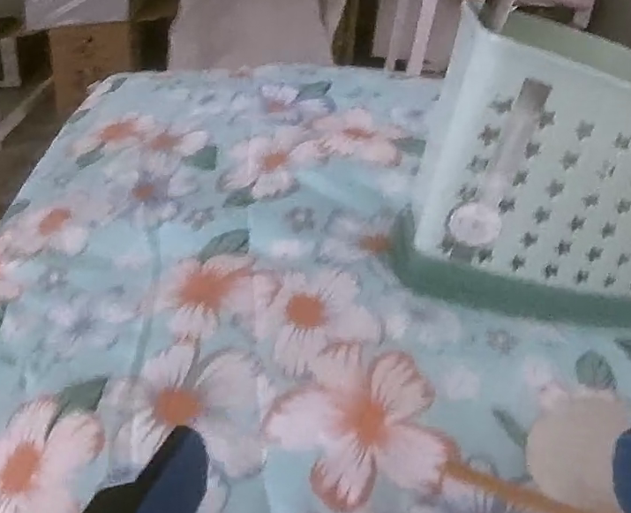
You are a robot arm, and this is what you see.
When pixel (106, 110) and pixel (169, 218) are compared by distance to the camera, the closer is pixel (169, 218).
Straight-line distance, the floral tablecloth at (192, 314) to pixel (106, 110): 25.2 cm.
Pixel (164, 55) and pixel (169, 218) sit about 128.9 cm from each other.
